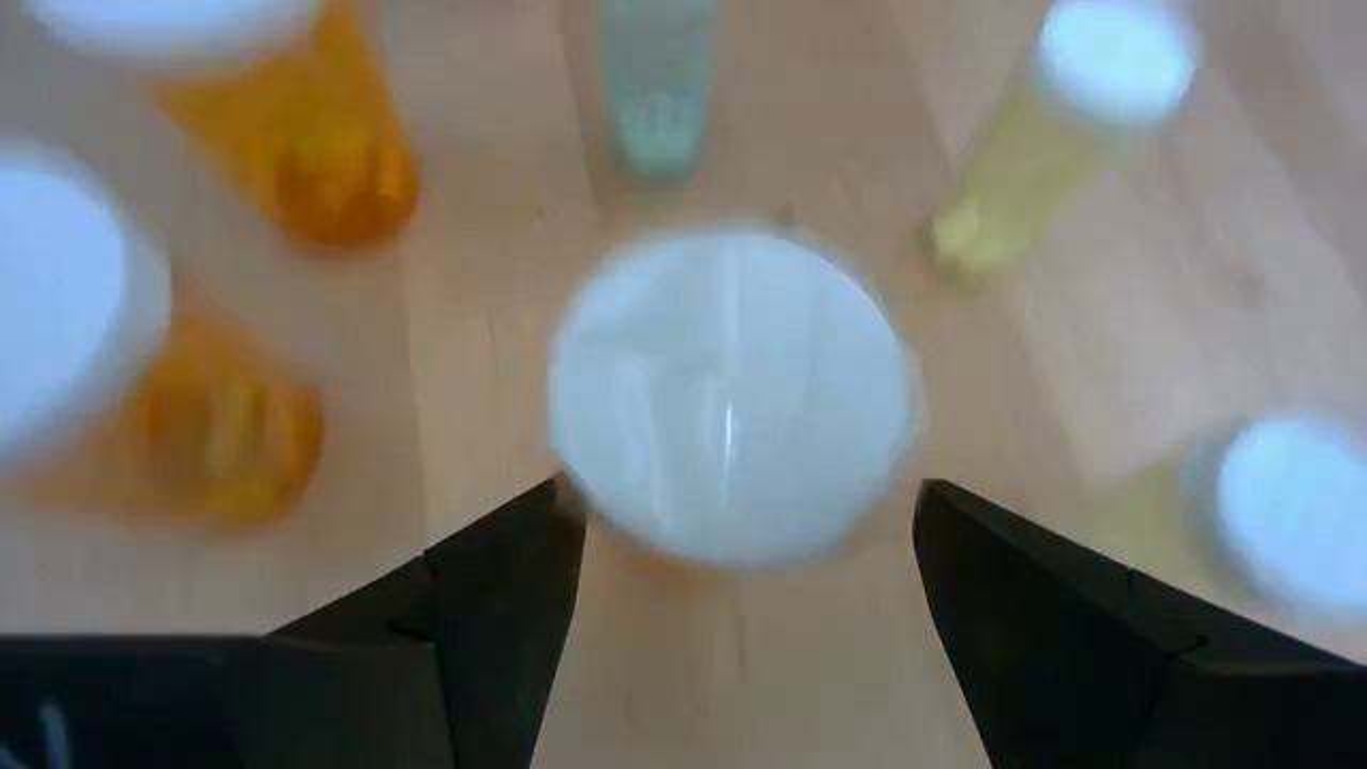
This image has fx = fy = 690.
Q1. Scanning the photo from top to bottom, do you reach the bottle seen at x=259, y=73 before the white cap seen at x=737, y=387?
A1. yes

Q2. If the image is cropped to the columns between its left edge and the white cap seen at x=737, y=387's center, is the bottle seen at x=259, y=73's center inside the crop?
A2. yes

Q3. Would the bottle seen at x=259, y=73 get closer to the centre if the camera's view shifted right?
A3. no

